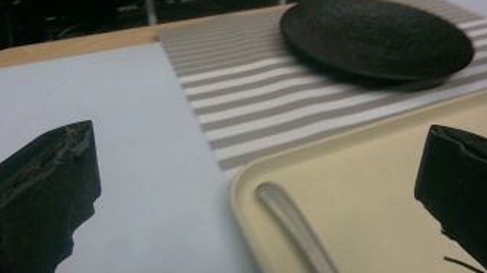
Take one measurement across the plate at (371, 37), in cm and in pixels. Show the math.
True size: about 20.2 cm
Edge pixels: (281, 21), (473, 56)
Size in the image = sqrt((473 - 281)^2 + (56 - 21)^2) = 195 px
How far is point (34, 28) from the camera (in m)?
1.593
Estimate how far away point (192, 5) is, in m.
2.145
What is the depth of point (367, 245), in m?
0.190
